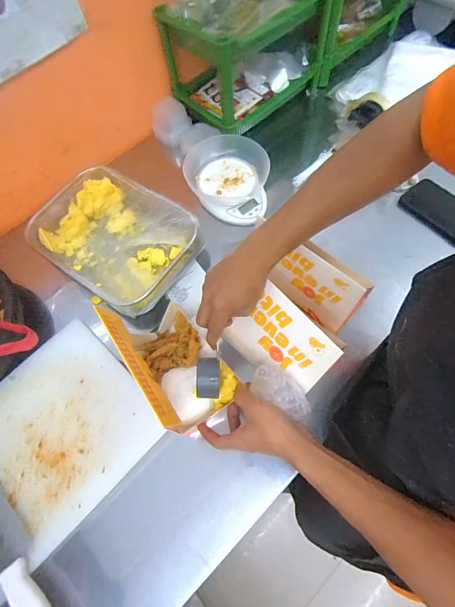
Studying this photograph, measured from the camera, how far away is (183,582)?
41.9cm

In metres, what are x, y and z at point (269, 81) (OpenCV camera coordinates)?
(0.090, -0.477, 0.710)

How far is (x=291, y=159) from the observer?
0.855m

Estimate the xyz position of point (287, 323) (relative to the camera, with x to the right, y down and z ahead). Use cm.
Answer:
(7.8, 2.5, 42.5)

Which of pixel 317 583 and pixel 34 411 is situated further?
pixel 317 583

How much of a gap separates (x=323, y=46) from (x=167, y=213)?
503 mm

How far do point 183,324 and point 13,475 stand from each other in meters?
0.321

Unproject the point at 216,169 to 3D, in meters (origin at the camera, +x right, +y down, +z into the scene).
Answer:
(-0.022, -0.266, 0.654)

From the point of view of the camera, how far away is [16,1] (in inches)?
18.50

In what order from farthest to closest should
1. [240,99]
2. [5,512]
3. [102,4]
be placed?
[240,99] → [102,4] → [5,512]

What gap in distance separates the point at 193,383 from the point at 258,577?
1094mm

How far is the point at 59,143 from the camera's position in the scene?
0.625m

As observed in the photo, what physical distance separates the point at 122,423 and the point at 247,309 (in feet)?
0.858

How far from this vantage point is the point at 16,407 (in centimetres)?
50.7

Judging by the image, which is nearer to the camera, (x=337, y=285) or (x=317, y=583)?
(x=337, y=285)

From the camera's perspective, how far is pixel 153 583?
0.423m

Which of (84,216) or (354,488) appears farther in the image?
(84,216)

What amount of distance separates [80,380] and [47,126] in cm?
44.8

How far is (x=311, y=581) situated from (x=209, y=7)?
1666mm

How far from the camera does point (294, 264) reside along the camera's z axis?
0.462 metres

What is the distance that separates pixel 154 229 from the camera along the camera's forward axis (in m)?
0.565

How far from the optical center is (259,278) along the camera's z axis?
0.397 meters

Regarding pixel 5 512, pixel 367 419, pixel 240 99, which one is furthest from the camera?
pixel 240 99
